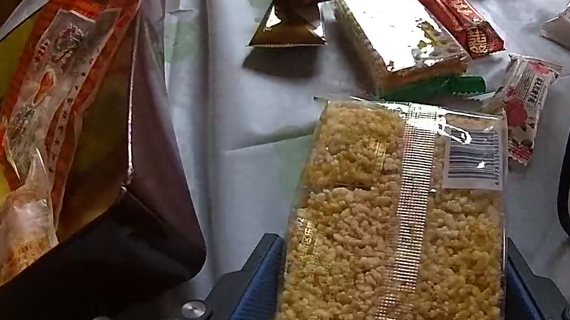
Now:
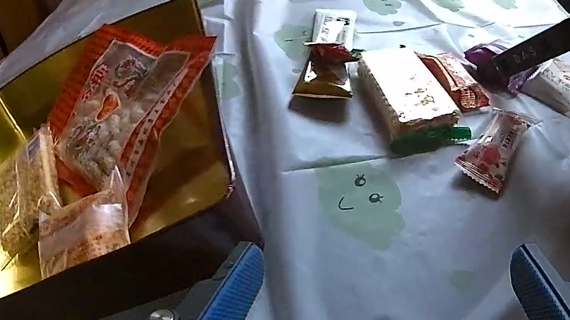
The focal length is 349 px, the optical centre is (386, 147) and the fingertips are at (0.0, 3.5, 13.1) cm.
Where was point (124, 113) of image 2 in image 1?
[55, 92]
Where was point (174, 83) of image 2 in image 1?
[98, 48]
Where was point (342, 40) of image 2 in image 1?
out of view
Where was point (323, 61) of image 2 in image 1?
[289, 4]
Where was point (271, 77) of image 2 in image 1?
[227, 29]
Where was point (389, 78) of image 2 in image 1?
[371, 17]
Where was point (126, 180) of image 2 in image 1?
[50, 177]
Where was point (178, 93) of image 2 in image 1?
[100, 61]
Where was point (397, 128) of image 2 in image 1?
[384, 80]
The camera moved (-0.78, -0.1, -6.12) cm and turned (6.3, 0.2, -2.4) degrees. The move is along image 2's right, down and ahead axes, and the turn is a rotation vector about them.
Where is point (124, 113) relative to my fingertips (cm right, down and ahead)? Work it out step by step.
Same point in image 1: (55, 92)
Lens distortion: too large to triangulate
Estimated depth ≈ 19.6 cm
Right of the camera ≈ -18.6 cm
Down from the camera ≈ -2.5 cm
From the fingertips = (right, down, depth) − fingertips = (-18.6, -2.5, 19.6) − (0.0, 3.5, 13.1) = (-18.6, -6.0, 6.5) cm
Between the fingers? no
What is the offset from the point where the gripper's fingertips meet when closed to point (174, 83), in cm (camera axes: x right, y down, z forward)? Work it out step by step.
Same point in image 1: (98, 48)
Lens distortion: too large to triangulate
Estimated depth ≈ 19.0 cm
Right of the camera ≈ -13.5 cm
Down from the camera ≈ -4.1 cm
From the fingertips = (right, down, depth) − fingertips = (-13.5, -4.1, 19.0) − (0.0, 3.5, 13.1) = (-13.5, -7.6, 5.9) cm
Between the fingers? no
